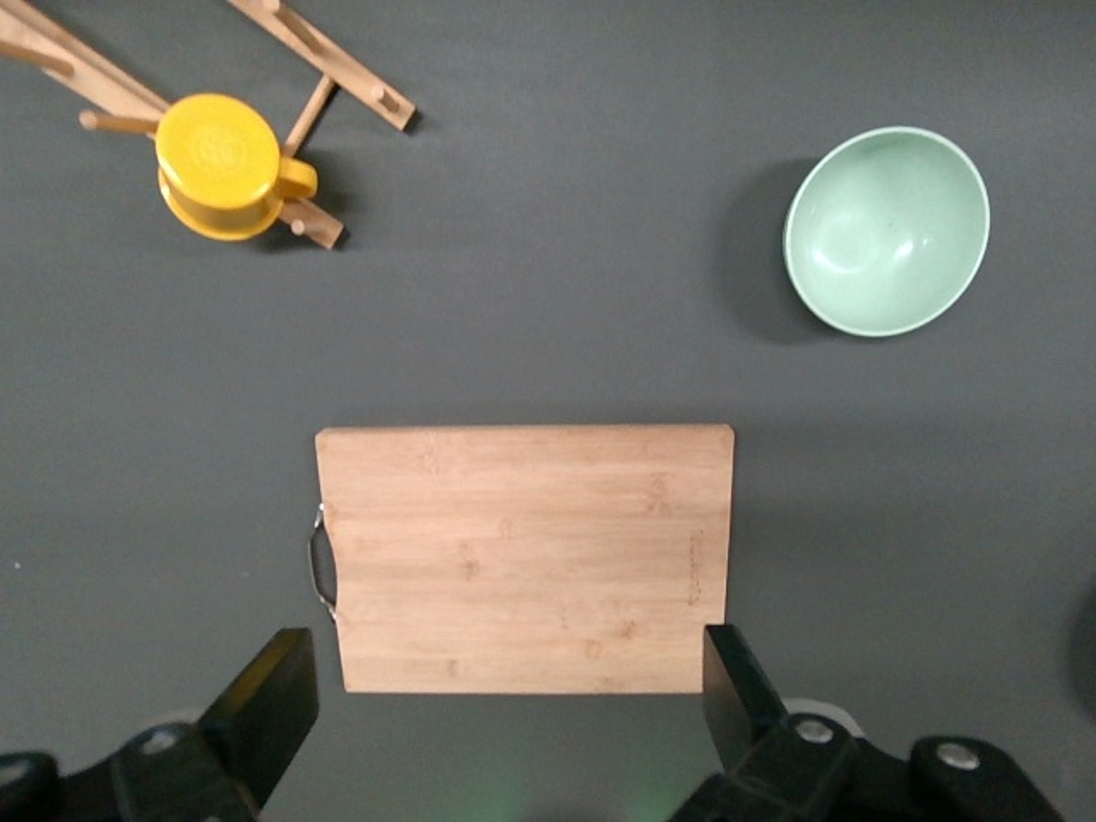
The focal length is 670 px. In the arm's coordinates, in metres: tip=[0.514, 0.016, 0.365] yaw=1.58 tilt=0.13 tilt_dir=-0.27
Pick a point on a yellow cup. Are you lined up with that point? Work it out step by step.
Yellow cup: at (226, 175)
Where the gripper would land: (557, 396)
Offset right in the image ≈ -0.190 m
Offset up in the image ≈ 0.156 m
Image right, in the arm's axes = (cos(yaw), sin(yaw)) = (cos(1.58), sin(1.58)) = (-0.009, 1.000)
Image up, in the arm's axes = (-sin(yaw), cos(yaw)) = (-1.000, -0.009)
Move = offset right × image right + offset up × image up = -0.190 × (-0.009, 1.000) + 0.156 × (-1.000, -0.009) = (-0.154, -0.191) m
New position = tip + move = (0.514, 0.016) + (-0.154, -0.191) = (0.360, -0.175) m
Length of the move = √((-0.154)² + (-0.191)²) = 0.245 m
Lined up (within 0.02 m)? 0.245 ≥ 0.02, so no
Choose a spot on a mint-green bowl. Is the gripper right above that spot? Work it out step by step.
Mint-green bowl: at (887, 218)
Where the gripper would land: (557, 396)
Offset right in the image ≈ 0.240 m
Offset up in the image ≈ 0.131 m
Image right, in the arm's axes = (cos(yaw), sin(yaw)) = (cos(1.58), sin(1.58)) = (-0.009, 1.000)
Image up, in the arm's axes = (-sin(yaw), cos(yaw)) = (-1.000, -0.009)
Move = offset right × image right + offset up × image up = 0.240 × (-0.009, 1.000) + 0.131 × (-1.000, -0.009) = (-0.133, 0.239) m
New position = tip + move = (0.514, 0.016) + (-0.133, 0.239) = (0.381, 0.255) m
Length of the move = √((-0.133)² + 0.239²) = 0.274 m
Lined up (within 0.02 m)? 0.274 ≥ 0.02, so no
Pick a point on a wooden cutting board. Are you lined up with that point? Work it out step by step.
Wooden cutting board: at (516, 560)
Where the gripper would land: (557, 396)
Offset right in the image ≈ -0.036 m
Offset up in the image ≈ -0.137 m
Image right, in the arm's axes = (cos(yaw), sin(yaw)) = (cos(1.58), sin(1.58)) = (-0.009, 1.000)
Image up, in the arm's axes = (-sin(yaw), cos(yaw)) = (-1.000, -0.009)
Move = offset right × image right + offset up × image up = -0.036 × (-0.009, 1.000) + (-0.137) × (-1.000, -0.009) = (0.137, -0.035) m
New position = tip + move = (0.514, 0.016) + (0.137, -0.035) = (0.651, -0.019) m
Length of the move = √(0.137² + (-0.035)²) = 0.141 m
Lined up (within 0.02 m)? 0.141 ≥ 0.02, so no
